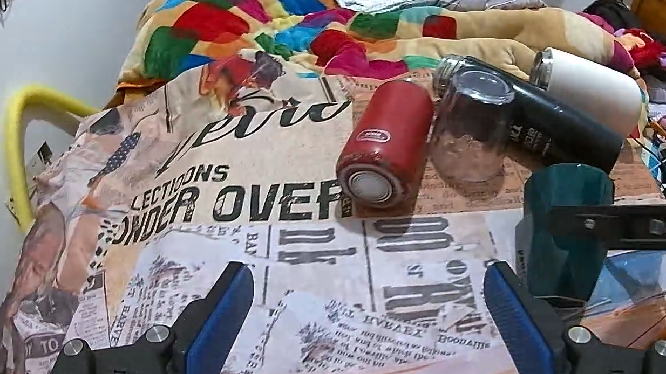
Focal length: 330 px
Q1. Compare the red bottle at (381,160) with the dark teal cup at (555,269): which one is closer to the camera?
A1. The dark teal cup.

Q2. Determine the physical width of the red bottle at (381,160).
A2. About 59 millimeters.

Q3. Say how far the red bottle at (381,160) is from the dark teal cup at (555,269).
A3. About 134 millimeters.

